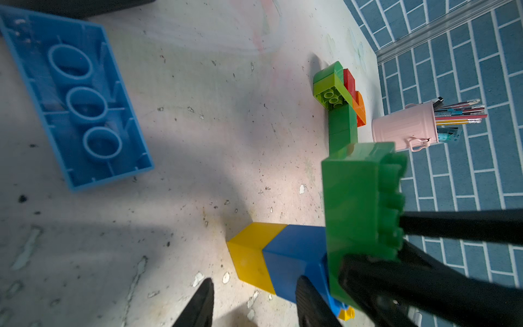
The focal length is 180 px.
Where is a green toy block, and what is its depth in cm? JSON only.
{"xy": [335, 68], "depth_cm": 25.6}
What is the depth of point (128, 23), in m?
0.11
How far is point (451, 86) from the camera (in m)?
0.55
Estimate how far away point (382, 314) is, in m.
0.07
